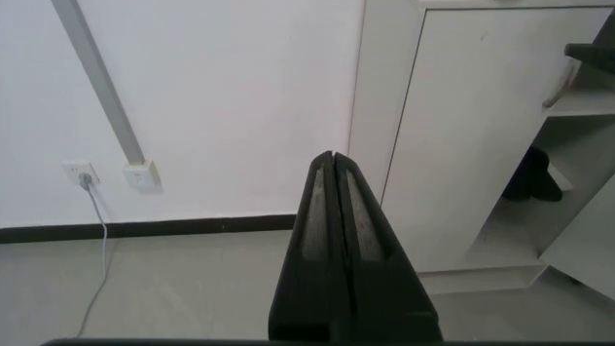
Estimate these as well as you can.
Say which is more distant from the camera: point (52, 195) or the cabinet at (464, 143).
Point (52, 195).
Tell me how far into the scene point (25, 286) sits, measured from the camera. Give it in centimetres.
Approximately 99.3 centimetres.
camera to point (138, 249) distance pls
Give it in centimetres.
Approximately 109.1 centimetres.
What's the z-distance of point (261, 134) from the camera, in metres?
Approximately 0.899 metres.
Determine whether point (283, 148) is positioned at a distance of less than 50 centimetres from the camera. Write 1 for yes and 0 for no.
0
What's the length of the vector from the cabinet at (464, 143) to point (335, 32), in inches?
Approximately 15.2 inches.
